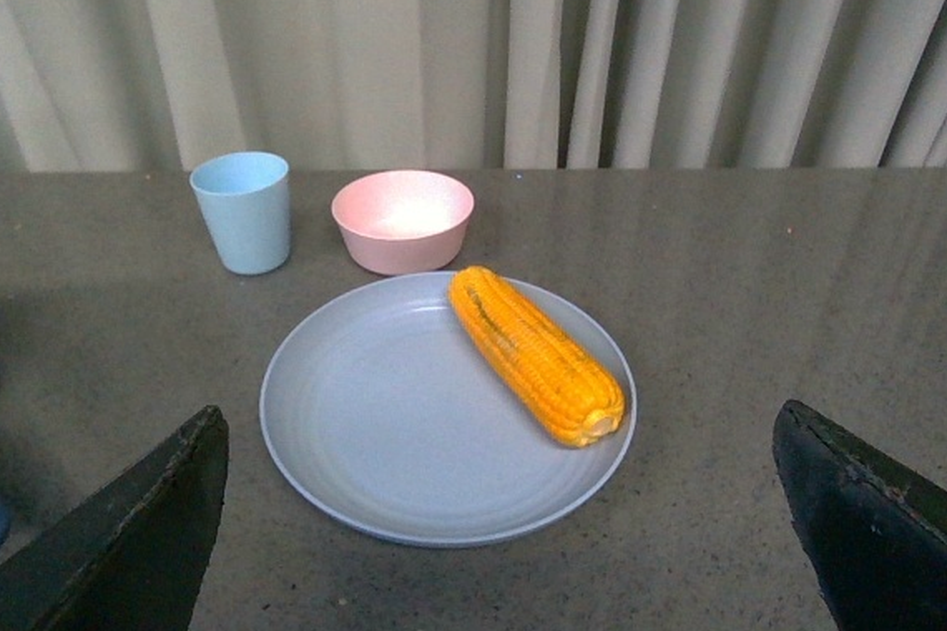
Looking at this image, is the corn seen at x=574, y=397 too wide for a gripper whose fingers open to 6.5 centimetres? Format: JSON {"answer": false}
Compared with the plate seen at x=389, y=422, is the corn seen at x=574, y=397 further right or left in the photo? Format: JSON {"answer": "right"}
